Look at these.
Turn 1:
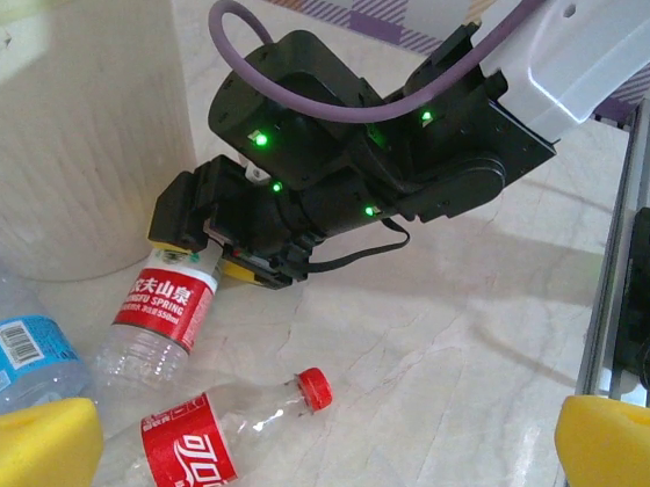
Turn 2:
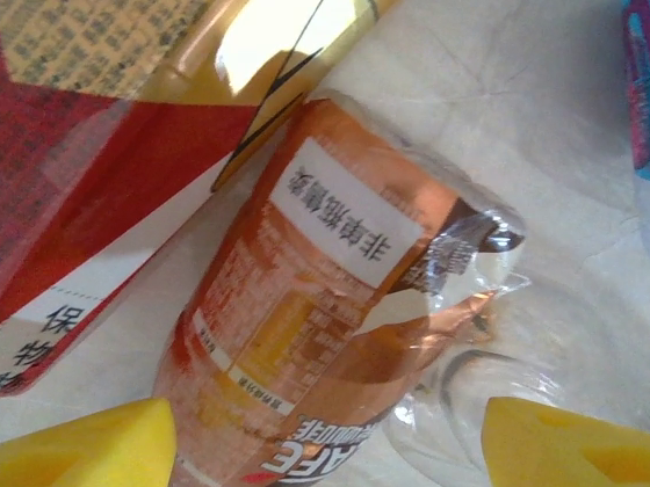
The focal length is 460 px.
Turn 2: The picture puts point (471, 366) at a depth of 6.1 in.
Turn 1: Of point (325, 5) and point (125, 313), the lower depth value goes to point (125, 313).
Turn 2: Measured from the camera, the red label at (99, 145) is 2.8 in away.
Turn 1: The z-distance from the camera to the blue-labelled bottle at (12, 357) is 11.6 in.
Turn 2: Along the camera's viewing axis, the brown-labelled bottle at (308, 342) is 3.3 in out.
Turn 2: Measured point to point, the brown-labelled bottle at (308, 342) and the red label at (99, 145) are 1.9 in apart.
